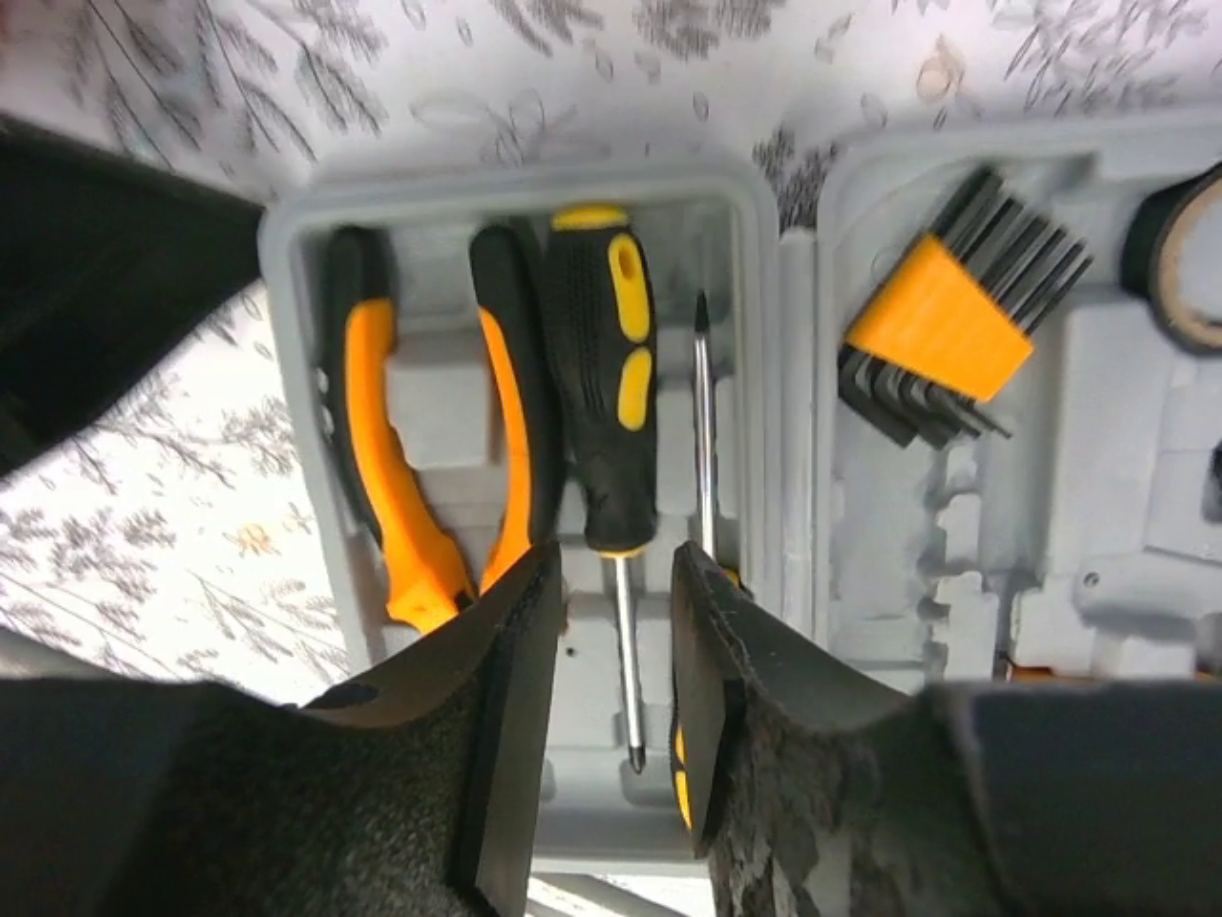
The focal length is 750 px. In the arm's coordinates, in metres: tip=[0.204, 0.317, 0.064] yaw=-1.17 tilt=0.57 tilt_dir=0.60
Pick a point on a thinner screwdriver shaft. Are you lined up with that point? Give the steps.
Thinner screwdriver shaft: at (703, 421)
Going straight down, the gripper lands at: (635, 494)
Offset right in the picture ≈ 0.016 m
Offset up in the picture ≈ 0.018 m
Picture right, in the arm's axes = (cos(yaw), sin(yaw)) = (cos(-1.17), sin(-1.17)) = (0.390, -0.921)
Picture up, in the arm's axes = (-sin(yaw), cos(yaw)) = (0.921, 0.390)
Move = offset right * picture right + offset up * picture up = 0.016 * (0.390, -0.921) + 0.018 * (0.921, 0.390) = (0.023, -0.008) m
New position = tip + move = (0.204, 0.317) + (0.023, -0.008) = (0.227, 0.309) m
Distance to move = sqrt(0.023^2 + (-0.008)^2) = 0.024 m
Lined up (within 0.02 m)? 0.024 >= 0.02, so no
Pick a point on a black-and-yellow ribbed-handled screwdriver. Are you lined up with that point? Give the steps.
Black-and-yellow ribbed-handled screwdriver: at (600, 383)
Going straight down, the gripper lands at: (635, 494)
Offset right in the picture ≈ -0.007 m
Offset up in the picture ≈ 0.029 m
Picture right, in the arm's axes = (cos(yaw), sin(yaw)) = (cos(-1.17), sin(-1.17)) = (0.390, -0.921)
Picture up, in the arm's axes = (-sin(yaw), cos(yaw)) = (0.921, 0.390)
Move = offset right * picture right + offset up * picture up = -0.007 * (0.390, -0.921) + 0.029 * (0.921, 0.390) = (0.024, 0.018) m
New position = tip + move = (0.204, 0.317) + (0.024, 0.018) = (0.228, 0.335) m
Distance to move = sqrt(0.024^2 + 0.018^2) = 0.030 m
Lined up (within 0.02 m)? 0.030 >= 0.02, so no
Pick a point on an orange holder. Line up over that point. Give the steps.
Orange holder: at (936, 316)
Going straight down, the gripper lands at: (635, 494)
Offset right in the picture ≈ 0.068 m
Offset up in the picture ≈ 0.043 m
Picture right, in the arm's axes = (cos(yaw), sin(yaw)) = (cos(-1.17), sin(-1.17)) = (0.390, -0.921)
Picture up, in the arm's axes = (-sin(yaw), cos(yaw)) = (0.921, 0.390)
Move = offset right * picture right + offset up * picture up = 0.068 * (0.390, -0.921) + 0.043 * (0.921, 0.390) = (0.066, -0.046) m
New position = tip + move = (0.204, 0.317) + (0.066, -0.046) = (0.270, 0.271) m
Distance to move = sqrt(0.066^2 + (-0.046)^2) = 0.080 m
Lined up before moving (within 0.02 m)? 0.080 >= 0.02, so no
